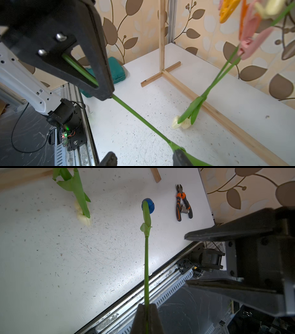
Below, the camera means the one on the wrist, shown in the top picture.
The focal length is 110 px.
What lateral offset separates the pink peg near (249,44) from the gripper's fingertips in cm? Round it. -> 16 to the right
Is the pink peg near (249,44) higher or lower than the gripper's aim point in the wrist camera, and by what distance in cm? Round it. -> 8 up
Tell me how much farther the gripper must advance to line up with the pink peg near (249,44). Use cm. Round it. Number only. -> 12
